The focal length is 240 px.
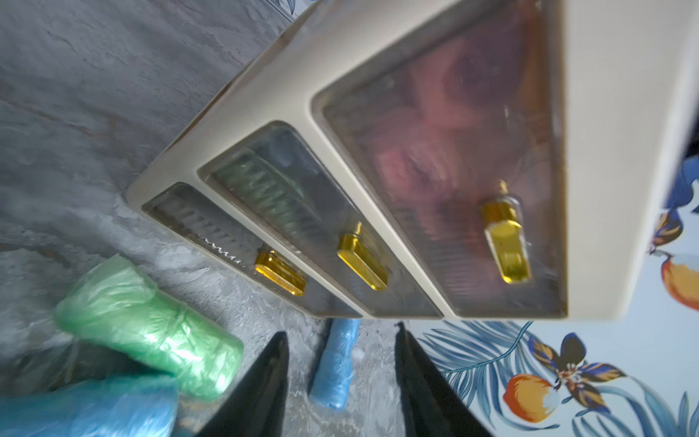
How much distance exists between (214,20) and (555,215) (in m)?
0.333

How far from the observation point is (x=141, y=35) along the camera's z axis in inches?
7.67

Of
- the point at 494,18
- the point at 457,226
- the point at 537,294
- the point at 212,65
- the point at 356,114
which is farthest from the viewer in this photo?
the point at 212,65

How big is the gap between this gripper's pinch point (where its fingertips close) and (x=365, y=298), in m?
0.113

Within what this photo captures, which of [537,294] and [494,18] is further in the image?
[537,294]

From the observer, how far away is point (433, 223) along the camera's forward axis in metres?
0.122

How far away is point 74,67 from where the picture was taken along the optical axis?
6.17 inches

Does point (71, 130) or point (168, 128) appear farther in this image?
point (168, 128)

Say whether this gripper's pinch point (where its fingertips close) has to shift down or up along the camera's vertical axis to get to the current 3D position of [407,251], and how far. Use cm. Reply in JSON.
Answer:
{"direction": "up", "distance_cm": 2.8}

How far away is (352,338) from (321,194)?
23.0 centimetres

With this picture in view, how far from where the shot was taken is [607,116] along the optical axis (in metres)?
0.071

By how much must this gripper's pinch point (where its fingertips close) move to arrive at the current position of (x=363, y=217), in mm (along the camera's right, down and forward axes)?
(10, -45, 28)

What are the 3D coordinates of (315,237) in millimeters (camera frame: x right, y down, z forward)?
(-18, 18, 148)

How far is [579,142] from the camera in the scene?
0.078 metres

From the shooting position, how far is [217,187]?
12.4 cm

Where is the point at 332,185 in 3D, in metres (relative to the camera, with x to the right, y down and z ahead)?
(-0.005, -0.009, 0.110)

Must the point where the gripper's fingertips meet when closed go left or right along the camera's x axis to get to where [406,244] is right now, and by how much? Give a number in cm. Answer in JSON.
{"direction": "right", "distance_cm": 3.4}

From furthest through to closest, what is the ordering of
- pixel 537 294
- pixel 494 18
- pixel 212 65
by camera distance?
pixel 212 65 > pixel 537 294 > pixel 494 18

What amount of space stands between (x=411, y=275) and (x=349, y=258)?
0.149 feet

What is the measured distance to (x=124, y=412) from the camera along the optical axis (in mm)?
118

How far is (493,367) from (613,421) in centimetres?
16.4

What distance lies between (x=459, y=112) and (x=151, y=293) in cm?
17.8

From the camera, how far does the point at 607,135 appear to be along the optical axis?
7.4 centimetres

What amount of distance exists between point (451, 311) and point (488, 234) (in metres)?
0.102

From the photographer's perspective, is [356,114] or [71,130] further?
[71,130]

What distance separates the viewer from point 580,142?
0.255 feet

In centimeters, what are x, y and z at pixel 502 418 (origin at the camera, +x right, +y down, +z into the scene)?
(30.7, 38.3, 47.1)
